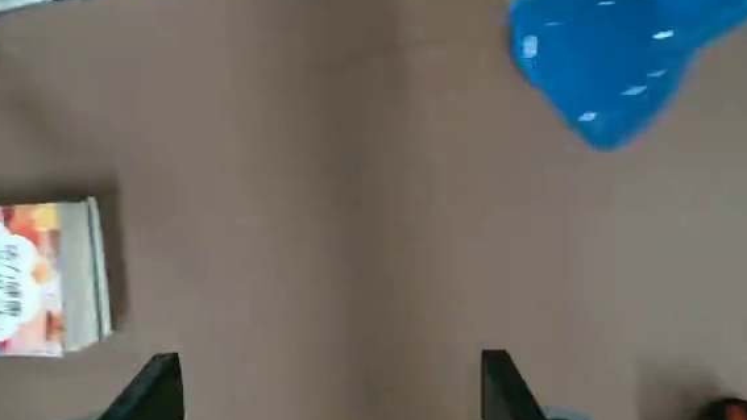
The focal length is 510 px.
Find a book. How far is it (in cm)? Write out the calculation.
Position in the image: (24, 278)
Endpoints: (15, 206), (27, 354)
Apparent size = sqrt((27 - 15)^2 + (354 - 206)^2) = 148 px
Actual size ≈ 16.9 cm
Depth = focal length * actual size / apparent size = 510 * 16.9 / 148 = 58.2 cm
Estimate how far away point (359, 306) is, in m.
0.588
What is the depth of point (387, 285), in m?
0.584
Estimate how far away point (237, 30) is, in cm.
60.1
